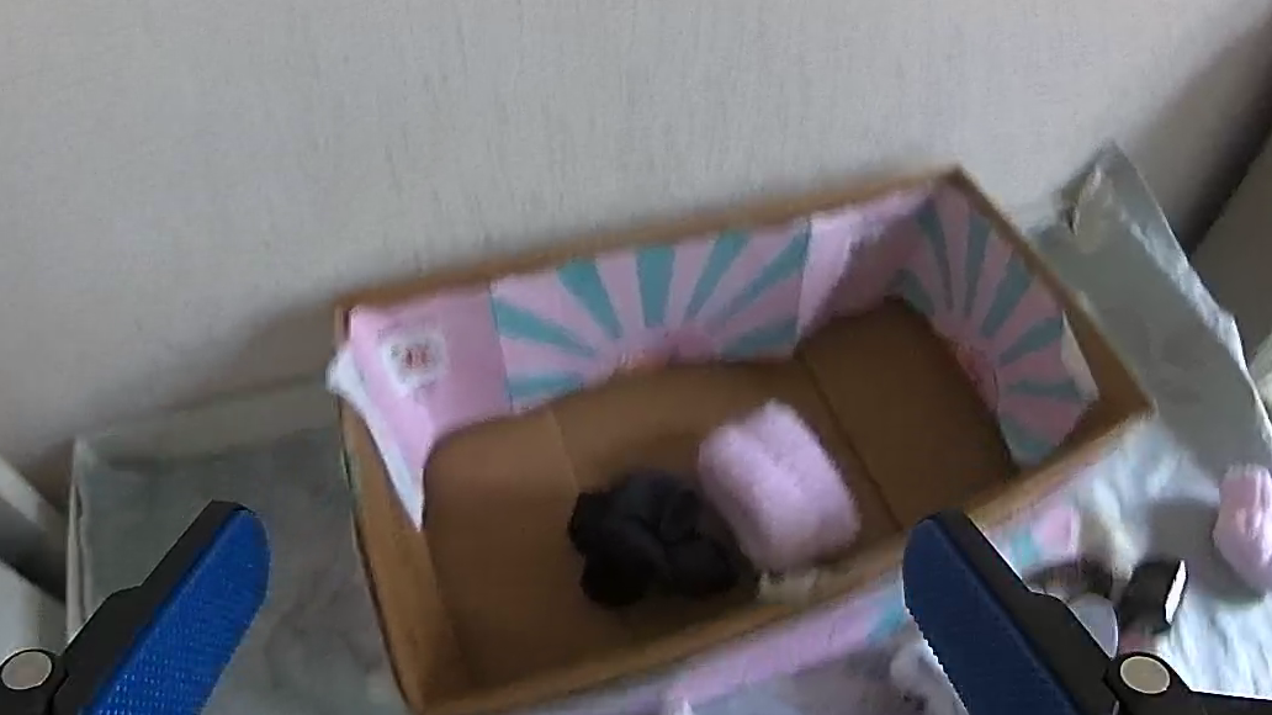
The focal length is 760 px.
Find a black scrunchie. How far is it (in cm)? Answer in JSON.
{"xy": [646, 534], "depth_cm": 30.9}
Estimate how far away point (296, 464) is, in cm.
36.7
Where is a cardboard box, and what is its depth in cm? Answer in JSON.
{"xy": [488, 618], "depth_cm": 31.3}
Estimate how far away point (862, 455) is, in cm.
36.7
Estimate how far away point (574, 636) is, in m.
0.307
